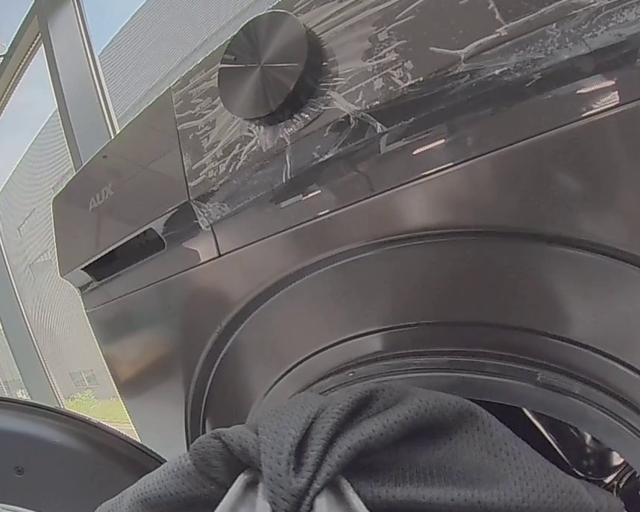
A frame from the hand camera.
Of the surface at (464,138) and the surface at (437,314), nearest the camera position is the surface at (464,138).
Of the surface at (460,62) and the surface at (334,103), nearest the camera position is the surface at (460,62).
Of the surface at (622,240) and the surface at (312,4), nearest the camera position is the surface at (622,240).
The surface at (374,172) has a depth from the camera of 18.1 cm.
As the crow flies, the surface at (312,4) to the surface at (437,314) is 17.2 cm.
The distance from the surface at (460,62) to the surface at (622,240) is 10.0 cm.
